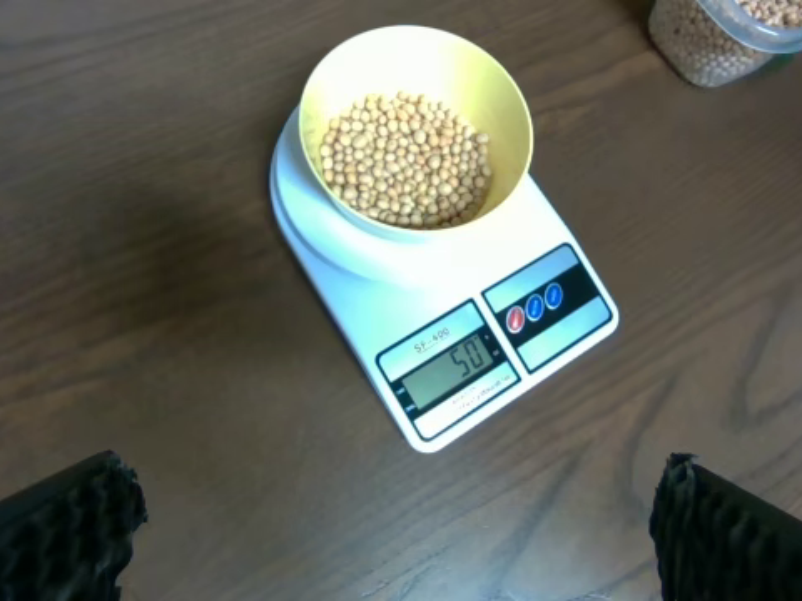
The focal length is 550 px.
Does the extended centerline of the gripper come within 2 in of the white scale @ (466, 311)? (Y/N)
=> N
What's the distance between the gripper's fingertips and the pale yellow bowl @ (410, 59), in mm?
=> approx. 268 mm
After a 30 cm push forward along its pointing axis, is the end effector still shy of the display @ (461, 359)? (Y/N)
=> N
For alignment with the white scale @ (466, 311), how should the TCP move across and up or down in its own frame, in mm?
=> right 37 mm, then down 71 mm
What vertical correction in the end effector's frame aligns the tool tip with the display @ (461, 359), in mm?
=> down 93 mm
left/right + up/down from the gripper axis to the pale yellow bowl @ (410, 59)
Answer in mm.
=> right 4 mm, then up 60 mm
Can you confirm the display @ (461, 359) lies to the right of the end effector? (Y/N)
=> Y
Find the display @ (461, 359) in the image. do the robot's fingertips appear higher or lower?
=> lower
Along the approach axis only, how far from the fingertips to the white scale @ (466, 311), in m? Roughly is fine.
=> approx. 0.21 m
